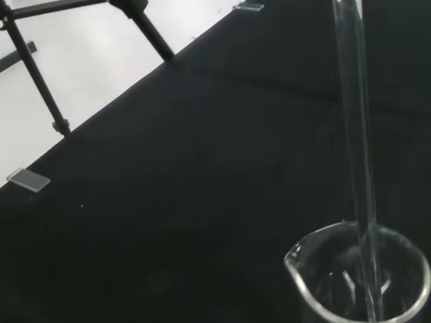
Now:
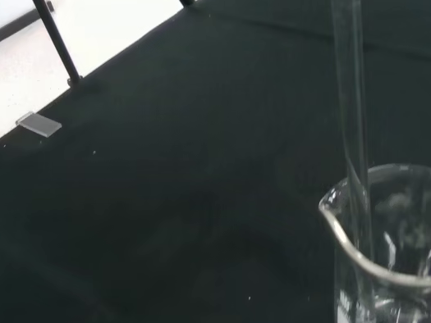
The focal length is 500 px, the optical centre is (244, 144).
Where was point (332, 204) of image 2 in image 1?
[295, 258]
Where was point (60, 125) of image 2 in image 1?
[49, 180]
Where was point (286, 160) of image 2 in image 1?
[261, 208]
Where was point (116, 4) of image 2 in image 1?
[98, 45]
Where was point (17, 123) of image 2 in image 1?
[8, 179]
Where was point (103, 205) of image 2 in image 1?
[92, 258]
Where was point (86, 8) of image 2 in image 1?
[68, 49]
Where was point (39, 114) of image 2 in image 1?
[29, 169]
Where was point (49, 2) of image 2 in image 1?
[31, 42]
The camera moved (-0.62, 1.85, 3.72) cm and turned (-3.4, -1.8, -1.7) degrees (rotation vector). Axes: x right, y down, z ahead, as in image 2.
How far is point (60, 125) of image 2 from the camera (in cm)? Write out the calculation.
In image 1: (49, 180)
Lens distortion: small
Without the rotation = (49, 180) rotated by (3.4, 1.8, 1.7) degrees = (67, 145)
Parallax in y = 145 - 125 = 20 px
Pixels from centre = 145 - 144 = 1 px
Depth = (focal length · move down - pixels from centre · move ahead) / parallax = (500 · 1.85 - 1 · 3.72) / 20 = (925 - 3.72) / 20 = 921.28 / 20 = 46.1 cm
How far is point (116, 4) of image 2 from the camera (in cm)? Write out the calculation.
In image 1: (98, 45)
Lens distortion: small
Without the rotation = (98, 45) rotated by (3.4, 1.8, 1.7) degrees = (116, 11)
Parallax in y = 11 - 4 = 7 px, too small to triangulate
Depth by eye ≈ 230.5 cm
